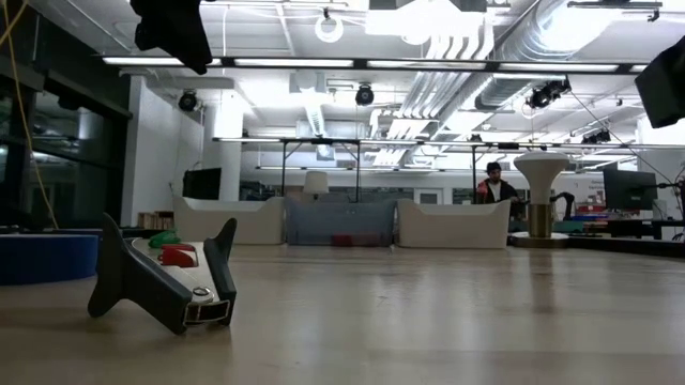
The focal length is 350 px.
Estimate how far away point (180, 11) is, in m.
0.390
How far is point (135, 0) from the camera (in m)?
0.400
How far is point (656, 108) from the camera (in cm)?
19.2
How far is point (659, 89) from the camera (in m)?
0.185
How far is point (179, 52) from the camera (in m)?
0.426
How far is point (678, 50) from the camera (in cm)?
16.8
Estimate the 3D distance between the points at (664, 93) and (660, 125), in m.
0.023
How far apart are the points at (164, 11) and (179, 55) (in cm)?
6.0
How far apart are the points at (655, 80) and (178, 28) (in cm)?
41.9
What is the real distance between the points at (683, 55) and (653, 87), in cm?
3.0
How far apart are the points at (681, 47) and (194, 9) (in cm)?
42.3
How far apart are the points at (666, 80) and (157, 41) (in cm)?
47.8
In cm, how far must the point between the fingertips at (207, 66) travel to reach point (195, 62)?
1.9
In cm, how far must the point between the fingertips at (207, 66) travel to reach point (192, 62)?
2.1
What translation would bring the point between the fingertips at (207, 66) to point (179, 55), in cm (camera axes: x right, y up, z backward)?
-3.4, 1.4, 0.0
